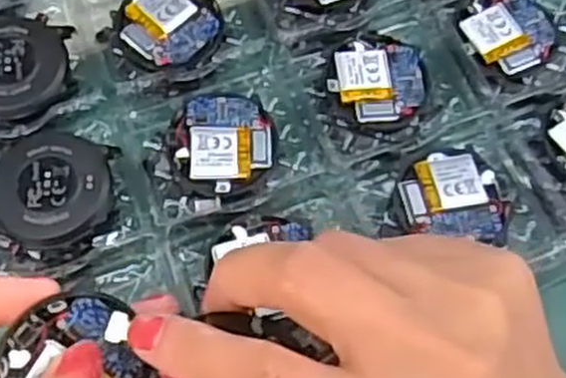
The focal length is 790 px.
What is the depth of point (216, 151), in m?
0.304
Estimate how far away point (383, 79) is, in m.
0.320
